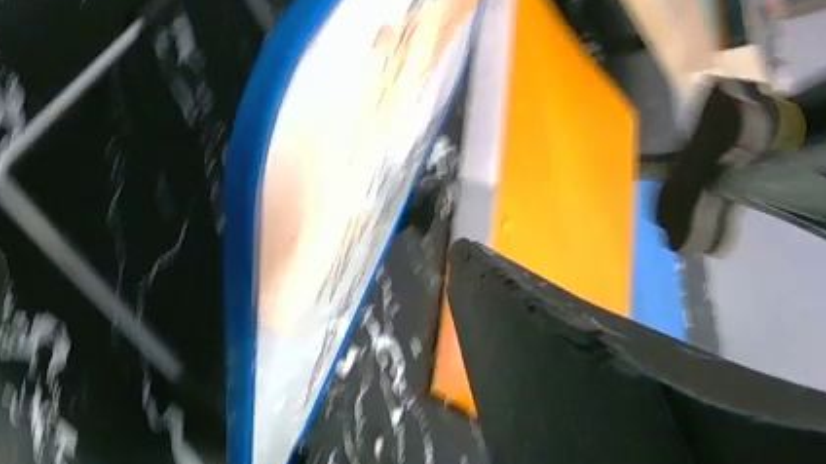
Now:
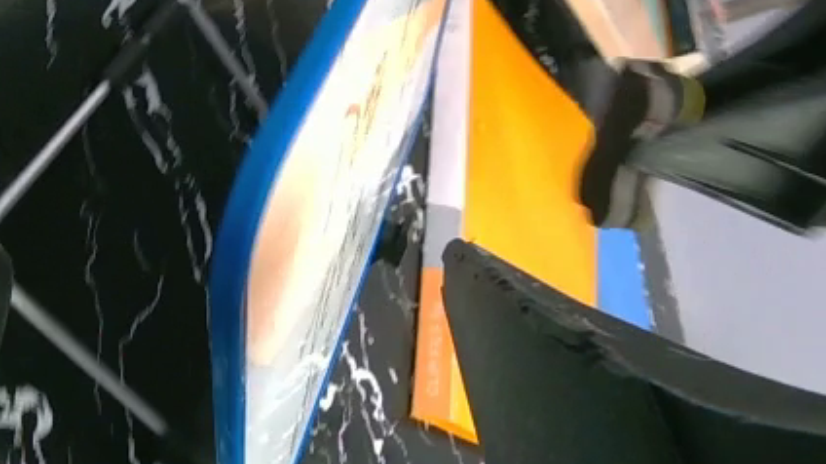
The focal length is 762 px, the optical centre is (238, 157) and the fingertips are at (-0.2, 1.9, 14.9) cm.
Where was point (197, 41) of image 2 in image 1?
out of view
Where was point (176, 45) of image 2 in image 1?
out of view
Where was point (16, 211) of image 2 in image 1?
[43, 141]
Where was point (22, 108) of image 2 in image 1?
[53, 43]
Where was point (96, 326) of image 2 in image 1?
[116, 264]
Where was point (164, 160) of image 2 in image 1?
[193, 109]
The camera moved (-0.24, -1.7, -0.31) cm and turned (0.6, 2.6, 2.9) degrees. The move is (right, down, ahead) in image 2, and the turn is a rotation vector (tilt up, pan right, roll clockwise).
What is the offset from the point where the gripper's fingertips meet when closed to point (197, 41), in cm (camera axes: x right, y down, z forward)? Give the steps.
Same point in image 1: out of view, so can't triangulate
Depth ≈ 33.7 cm
Right of the camera = (x - centre x) · depth / focal length = (197 - 238) · 33.7 / 762 = -1.8 cm
Down from the camera = (y - centre y) · depth / focal length = (41 - 157) · 33.7 / 762 = -5.1 cm
Offset = (right, down, depth) - fingertips = (-1.8, -5.1, 33.7) - (-0.2, 1.9, 14.9) = (-1.6, -7.0, 18.8) cm
Between the fingers? no
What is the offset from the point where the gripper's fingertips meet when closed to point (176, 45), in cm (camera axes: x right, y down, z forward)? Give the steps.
Same point in image 1: out of view, so can't triangulate
Depth ≈ 32.7 cm
Right of the camera = (x - centre x) · depth / focal length = (176 - 238) · 32.7 / 762 = -2.7 cm
Down from the camera = (y - centre y) · depth / focal length = (45 - 157) · 32.7 / 762 = -4.8 cm
Offset = (right, down, depth) - fingertips = (-2.7, -4.8, 32.7) - (-0.2, 1.9, 14.9) = (-2.5, -6.7, 17.8) cm
Between the fingers? no
